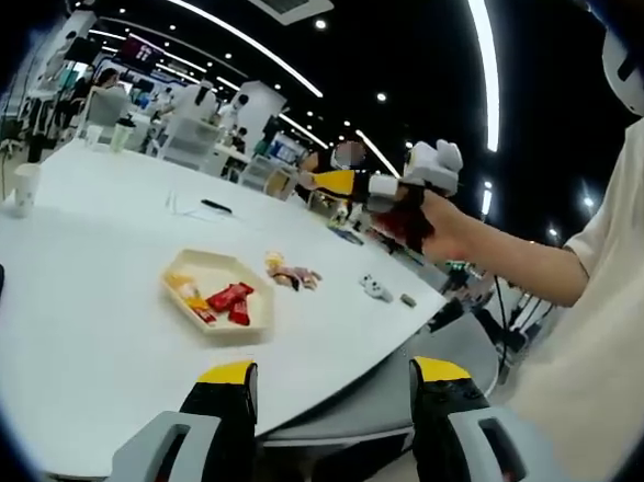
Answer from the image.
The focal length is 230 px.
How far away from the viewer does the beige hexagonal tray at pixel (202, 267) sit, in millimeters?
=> 408 millimeters
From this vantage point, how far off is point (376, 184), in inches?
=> 10.0 inches
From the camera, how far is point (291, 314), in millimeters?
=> 451 millimeters
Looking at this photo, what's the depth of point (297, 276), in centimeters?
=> 62.4 centimeters
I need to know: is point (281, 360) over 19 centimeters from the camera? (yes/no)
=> Yes
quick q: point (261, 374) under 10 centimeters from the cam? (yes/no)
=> No
